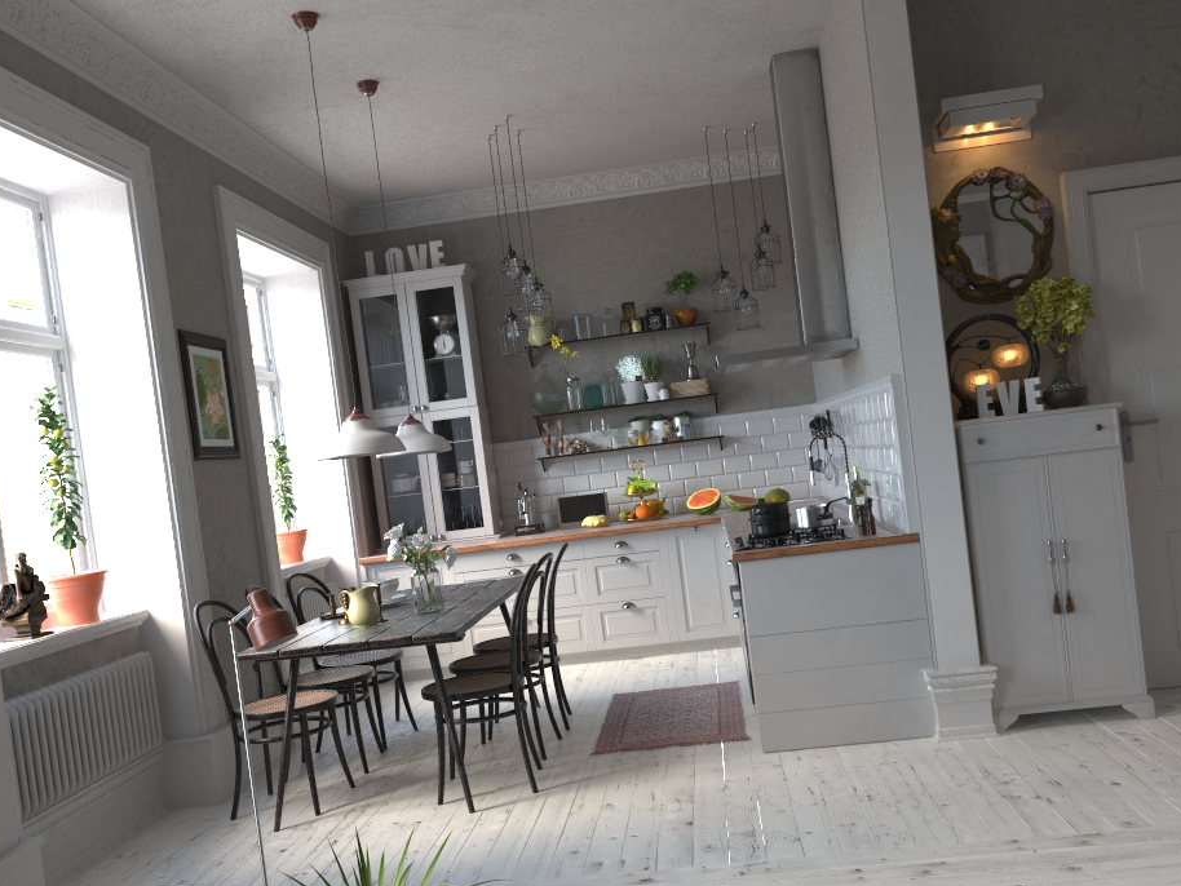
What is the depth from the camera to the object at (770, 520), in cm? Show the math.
Edge pixels: (749, 520), (789, 520)
Physical size parallel to the image plane ≈ 17.6 cm
Size in the image = 789 − 749 = 40 px
Focal length ≈ 1140 px
Distance = focal length × physical size ÷ size in the image = 1140 × 17.6 ÷ 40 = 501.6 cm
